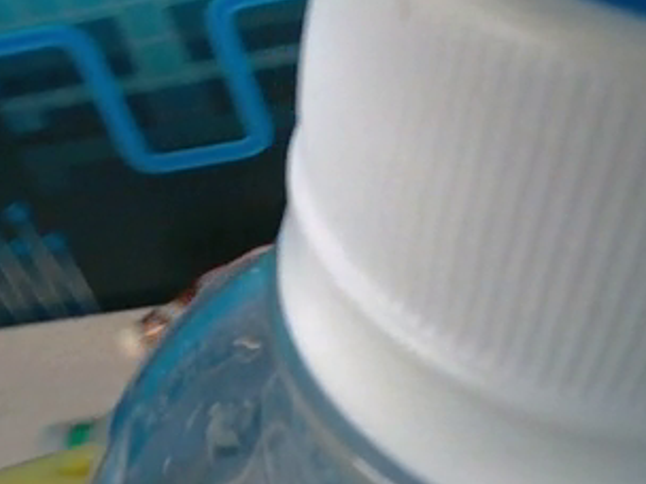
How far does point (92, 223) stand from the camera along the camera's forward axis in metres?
0.815

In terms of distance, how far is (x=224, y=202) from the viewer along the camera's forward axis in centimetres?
78.1

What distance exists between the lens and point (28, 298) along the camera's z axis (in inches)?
34.92

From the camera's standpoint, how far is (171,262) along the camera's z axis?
2.735ft

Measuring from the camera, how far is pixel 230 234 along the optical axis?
2.636ft

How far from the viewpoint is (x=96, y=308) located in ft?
2.903

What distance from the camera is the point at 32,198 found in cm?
80.5

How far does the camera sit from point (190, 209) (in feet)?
2.590

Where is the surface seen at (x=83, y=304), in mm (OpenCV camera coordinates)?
(-234, 60, 882)

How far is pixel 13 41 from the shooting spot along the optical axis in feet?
2.312
